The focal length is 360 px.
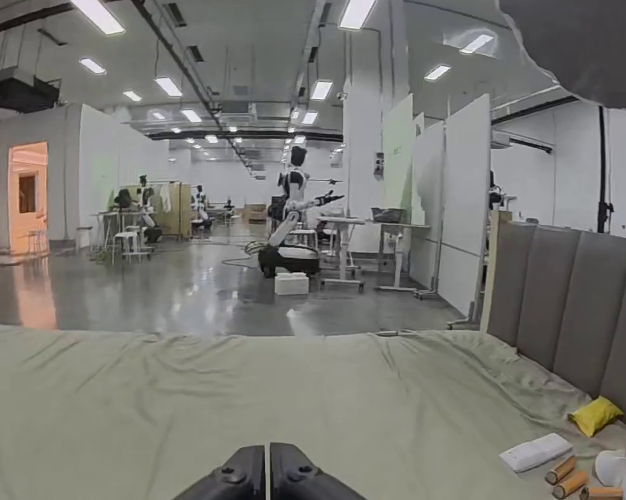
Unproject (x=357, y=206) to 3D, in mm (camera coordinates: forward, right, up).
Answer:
(5826, 722, 703)

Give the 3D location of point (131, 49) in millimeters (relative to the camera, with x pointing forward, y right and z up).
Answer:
(5867, -3418, 4094)

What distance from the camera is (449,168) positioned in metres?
3.233

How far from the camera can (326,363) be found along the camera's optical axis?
2.689ft

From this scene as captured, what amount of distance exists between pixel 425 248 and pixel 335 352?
3164 mm

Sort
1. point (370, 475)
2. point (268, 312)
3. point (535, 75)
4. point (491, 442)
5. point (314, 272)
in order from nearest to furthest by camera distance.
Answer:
point (370, 475) < point (491, 442) < point (268, 312) < point (314, 272) < point (535, 75)

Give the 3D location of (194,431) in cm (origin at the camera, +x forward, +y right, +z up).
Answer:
(50.7, -18.8, -29.1)

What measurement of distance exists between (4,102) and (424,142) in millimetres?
7329

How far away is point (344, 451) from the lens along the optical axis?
49.0 centimetres

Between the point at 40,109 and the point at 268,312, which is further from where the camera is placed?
the point at 40,109

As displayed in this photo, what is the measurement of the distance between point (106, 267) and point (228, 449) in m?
4.945

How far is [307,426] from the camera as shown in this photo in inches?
21.76

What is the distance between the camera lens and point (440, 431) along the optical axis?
0.543m

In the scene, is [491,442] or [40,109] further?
[40,109]

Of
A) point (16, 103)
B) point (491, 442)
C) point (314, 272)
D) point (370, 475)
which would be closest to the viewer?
point (370, 475)

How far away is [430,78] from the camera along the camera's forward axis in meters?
6.786

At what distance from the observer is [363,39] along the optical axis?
18.850 ft

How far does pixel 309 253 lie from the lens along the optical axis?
13.588ft

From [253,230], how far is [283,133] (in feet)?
6.888

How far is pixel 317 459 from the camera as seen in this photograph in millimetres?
469

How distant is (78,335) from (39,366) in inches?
8.77

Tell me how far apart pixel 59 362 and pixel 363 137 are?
18.983 feet
